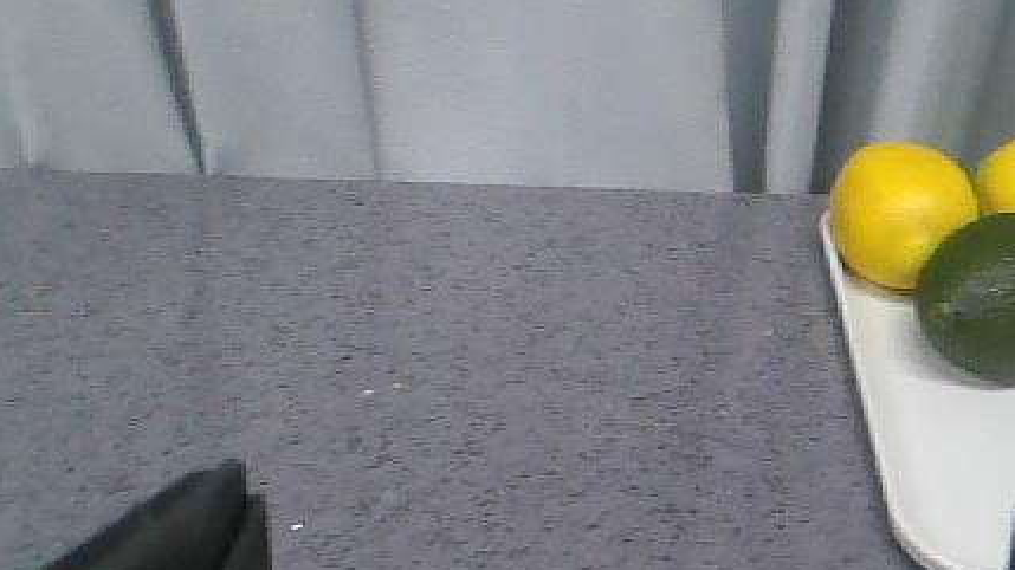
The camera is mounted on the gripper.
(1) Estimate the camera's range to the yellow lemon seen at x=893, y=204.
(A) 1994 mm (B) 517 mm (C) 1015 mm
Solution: B
